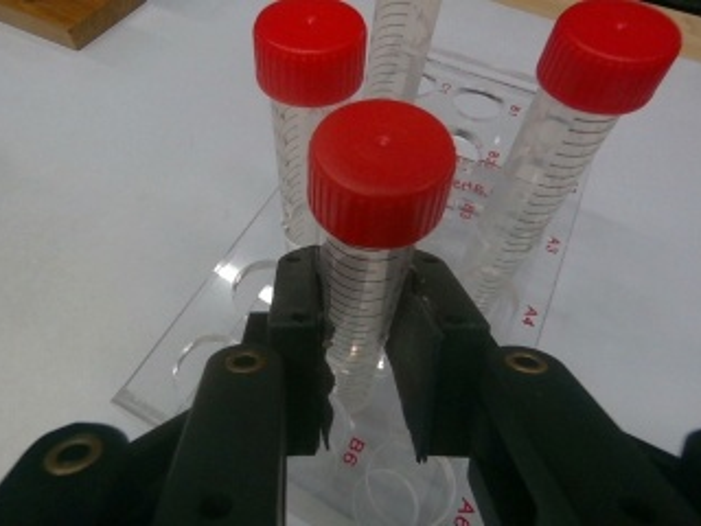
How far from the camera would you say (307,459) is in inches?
3.42

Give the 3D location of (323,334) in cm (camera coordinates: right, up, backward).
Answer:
(-0.5, -1.2, -8.0)

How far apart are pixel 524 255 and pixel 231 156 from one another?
0.161 metres

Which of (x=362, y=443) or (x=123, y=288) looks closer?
(x=362, y=443)

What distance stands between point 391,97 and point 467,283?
0.193 ft

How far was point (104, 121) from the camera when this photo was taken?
0.810 ft

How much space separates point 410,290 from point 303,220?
27 mm

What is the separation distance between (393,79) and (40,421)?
0.546ft

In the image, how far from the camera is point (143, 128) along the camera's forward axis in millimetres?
246

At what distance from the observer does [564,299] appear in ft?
0.679

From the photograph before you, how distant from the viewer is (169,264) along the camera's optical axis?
0.201 meters

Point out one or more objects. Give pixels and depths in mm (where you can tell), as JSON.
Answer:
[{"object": "clear rack", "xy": [189, 360]}, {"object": "red-capped tube", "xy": [377, 220], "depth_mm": 56}]

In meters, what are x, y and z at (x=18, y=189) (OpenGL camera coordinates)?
(-0.161, 0.036, -0.218)

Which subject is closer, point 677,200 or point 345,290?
point 345,290

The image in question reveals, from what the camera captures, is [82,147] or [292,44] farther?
[82,147]

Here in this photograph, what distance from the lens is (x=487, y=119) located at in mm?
159

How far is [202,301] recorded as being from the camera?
4.50 inches

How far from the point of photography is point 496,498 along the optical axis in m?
0.068
